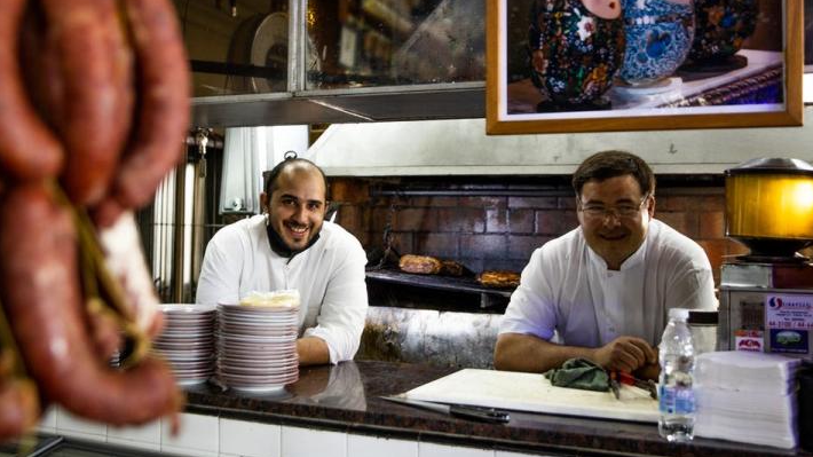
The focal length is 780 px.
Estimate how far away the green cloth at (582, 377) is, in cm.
271.9
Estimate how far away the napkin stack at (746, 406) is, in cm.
209.5
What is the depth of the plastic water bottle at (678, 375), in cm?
217.6
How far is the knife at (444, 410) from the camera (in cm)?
233.2
